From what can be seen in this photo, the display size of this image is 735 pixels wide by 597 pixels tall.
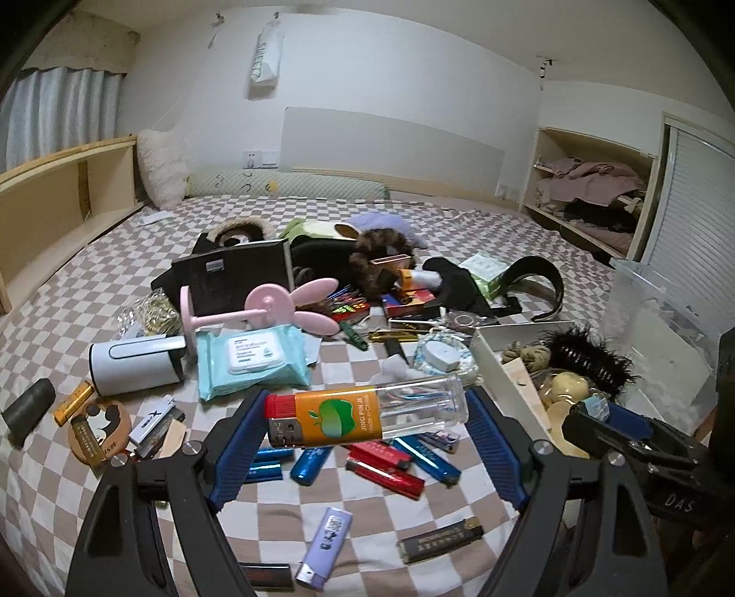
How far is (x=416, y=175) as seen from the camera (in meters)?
1.263

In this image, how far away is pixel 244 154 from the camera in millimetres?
1031

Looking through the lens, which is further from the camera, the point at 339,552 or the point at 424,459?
the point at 424,459

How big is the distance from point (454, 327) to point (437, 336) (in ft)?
0.102

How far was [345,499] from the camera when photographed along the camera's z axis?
0.715ft

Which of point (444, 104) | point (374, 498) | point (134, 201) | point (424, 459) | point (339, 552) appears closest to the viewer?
point (339, 552)

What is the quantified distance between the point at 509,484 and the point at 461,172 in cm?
153.4

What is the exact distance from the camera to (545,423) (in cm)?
27.3

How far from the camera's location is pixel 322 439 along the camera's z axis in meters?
0.097

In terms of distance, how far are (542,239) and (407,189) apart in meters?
0.696

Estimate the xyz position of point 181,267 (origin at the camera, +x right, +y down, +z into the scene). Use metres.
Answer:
(-0.279, -0.072, 0.361)

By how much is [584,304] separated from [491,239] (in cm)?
44.1

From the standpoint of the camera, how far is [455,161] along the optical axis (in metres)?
1.247

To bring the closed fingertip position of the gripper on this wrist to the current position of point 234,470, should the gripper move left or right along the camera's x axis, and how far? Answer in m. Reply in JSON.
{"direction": "left", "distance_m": 0.040}

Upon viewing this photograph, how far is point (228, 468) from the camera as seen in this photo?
6.8cm

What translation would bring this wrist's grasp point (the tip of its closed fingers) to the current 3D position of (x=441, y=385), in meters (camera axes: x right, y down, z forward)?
(0.032, -0.006, -0.019)

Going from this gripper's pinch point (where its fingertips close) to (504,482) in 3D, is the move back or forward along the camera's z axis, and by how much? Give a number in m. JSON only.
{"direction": "back", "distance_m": 0.063}

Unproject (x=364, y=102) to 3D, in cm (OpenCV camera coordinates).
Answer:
(-0.4, -95.3, 100.1)

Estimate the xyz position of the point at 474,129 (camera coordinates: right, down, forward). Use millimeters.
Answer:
(566, -961, 1147)

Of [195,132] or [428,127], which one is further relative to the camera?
[428,127]

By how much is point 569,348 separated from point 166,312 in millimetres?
638

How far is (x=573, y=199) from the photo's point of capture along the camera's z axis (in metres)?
1.045

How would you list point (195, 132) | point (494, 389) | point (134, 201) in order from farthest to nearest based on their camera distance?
point (195, 132) → point (134, 201) → point (494, 389)

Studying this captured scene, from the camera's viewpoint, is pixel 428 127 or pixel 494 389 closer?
pixel 494 389

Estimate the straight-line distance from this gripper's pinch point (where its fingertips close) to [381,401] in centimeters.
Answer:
2.7

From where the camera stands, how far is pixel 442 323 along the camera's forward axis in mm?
426

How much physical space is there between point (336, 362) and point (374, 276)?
0.607ft
